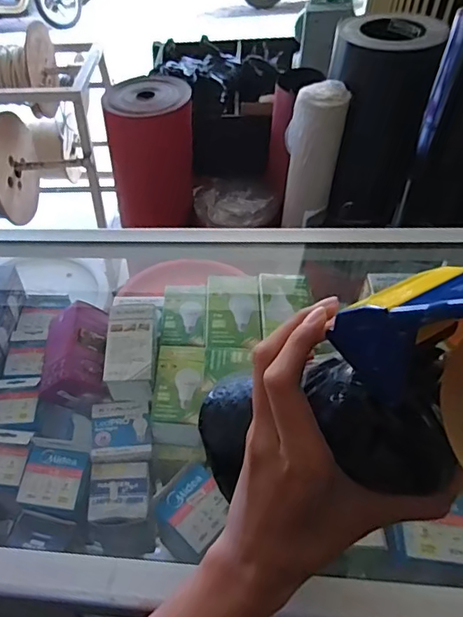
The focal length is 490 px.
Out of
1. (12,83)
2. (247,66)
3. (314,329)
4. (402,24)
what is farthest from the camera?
(247,66)

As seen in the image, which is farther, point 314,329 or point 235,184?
point 235,184

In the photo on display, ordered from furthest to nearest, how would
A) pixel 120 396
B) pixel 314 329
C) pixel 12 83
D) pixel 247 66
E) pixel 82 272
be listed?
pixel 247 66, pixel 12 83, pixel 82 272, pixel 120 396, pixel 314 329

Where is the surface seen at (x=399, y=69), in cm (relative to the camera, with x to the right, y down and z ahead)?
(37.8, -56.0, 123.0)

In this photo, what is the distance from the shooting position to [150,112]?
1336mm

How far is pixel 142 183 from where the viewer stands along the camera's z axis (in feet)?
4.816

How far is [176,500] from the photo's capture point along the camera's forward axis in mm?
480

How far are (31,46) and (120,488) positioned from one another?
141.7 centimetres

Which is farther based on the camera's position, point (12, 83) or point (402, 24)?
point (12, 83)

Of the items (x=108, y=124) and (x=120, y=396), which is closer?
(x=120, y=396)

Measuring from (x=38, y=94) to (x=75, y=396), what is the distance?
4.154 feet

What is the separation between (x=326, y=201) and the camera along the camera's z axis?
4.694 ft

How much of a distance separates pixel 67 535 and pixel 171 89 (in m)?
1.225

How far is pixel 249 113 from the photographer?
1567 mm

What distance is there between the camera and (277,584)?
0.810 feet

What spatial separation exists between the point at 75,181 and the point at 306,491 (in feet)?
7.730

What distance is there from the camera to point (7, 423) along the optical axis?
1.697 feet

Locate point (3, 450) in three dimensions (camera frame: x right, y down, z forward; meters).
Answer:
(-0.252, 0.157, 0.500)

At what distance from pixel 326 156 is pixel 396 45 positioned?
0.275m

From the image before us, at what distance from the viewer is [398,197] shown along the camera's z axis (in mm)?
1619

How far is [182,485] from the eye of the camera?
19.02 inches

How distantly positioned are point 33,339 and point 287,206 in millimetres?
984

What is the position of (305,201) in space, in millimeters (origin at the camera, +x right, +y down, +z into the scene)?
(186, -293, 1383)
